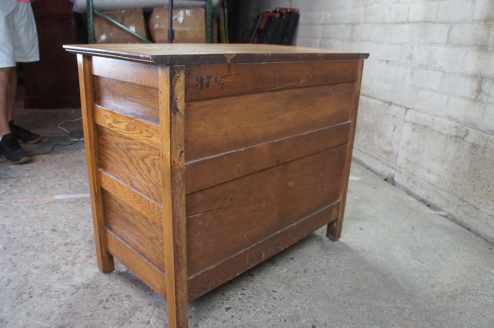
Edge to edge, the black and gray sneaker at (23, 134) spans 0.09 m.
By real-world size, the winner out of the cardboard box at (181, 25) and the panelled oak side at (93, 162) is the panelled oak side.
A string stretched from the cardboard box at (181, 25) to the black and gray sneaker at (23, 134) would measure 1.31 m.
